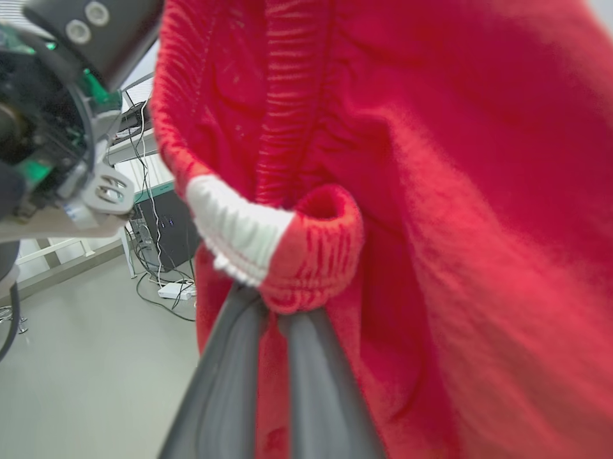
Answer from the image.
Query: Say how far the surface at (92, 26) is from the surface at (41, 153). (in centimeters) A rough figure will do. Number only.
Result: 3
Query: camera to the surface at (160, 387) distance pls
(in centimeters) A rough figure will do. Number only.
Result: 92
Query: Work out how far the surface at (109, 51) is from the camera's viewpoint. (in centimeters) A rough figure will do. Number only.
Result: 7
Query: which of the surface at (165, 401) and the surface at (92, 26) does the camera see from farther away
Result: surface at (165, 401)
Query: What depth would a depth sensor at the camera report for the surface at (41, 153) in centimeters? A rough figure will do. Number only.
Result: 6
